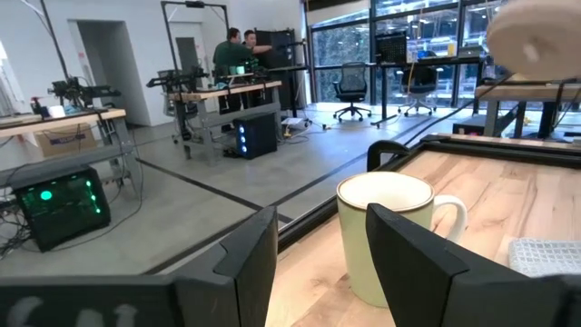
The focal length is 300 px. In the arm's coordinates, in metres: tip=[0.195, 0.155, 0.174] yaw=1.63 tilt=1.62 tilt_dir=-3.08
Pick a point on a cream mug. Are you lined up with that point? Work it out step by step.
Cream mug: pixel (394, 190)
Going straight down, the gripper lands: below the picture
Offset right in the picture ≈ 0.085 m
Offset up in the picture ≈ 0.175 m
Picture right, in the arm's axes = (cos(yaw), sin(yaw)) = (cos(1.63), sin(1.63)) = (-0.059, 0.998)
Picture up, in the arm's axes = (-sin(yaw), cos(yaw)) = (-0.998, -0.059)
Move = offset right × picture right + offset up × picture up = 0.085 × (-0.059, 0.998) + 0.175 × (-0.998, -0.059) = (-0.180, 0.075) m
Goal = tip + move = (0.195, 0.155) + (-0.180, 0.075) = (0.015, 0.230) m
Distance to move = √((-0.180)² + 0.075²) = 0.195 m
Lined up (within 0.02 m)? 0.195 ≥ 0.02, so no
